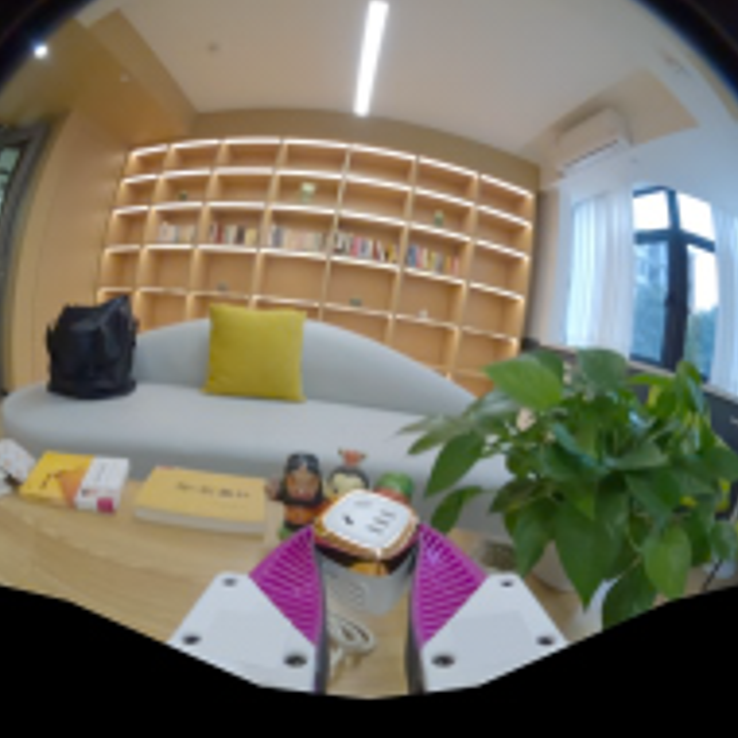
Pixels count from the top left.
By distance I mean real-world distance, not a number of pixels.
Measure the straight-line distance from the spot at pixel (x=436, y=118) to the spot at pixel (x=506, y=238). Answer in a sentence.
From the spot at pixel (x=436, y=118) to the spot at pixel (x=506, y=238) it is 1.32 metres.
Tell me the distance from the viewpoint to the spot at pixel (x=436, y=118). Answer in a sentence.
The range from the camera to the spot at pixel (x=436, y=118) is 2.15 metres.
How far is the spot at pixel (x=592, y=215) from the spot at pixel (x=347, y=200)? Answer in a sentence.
Between the spot at pixel (x=592, y=215) and the spot at pixel (x=347, y=200), the distance is 2.17 metres.
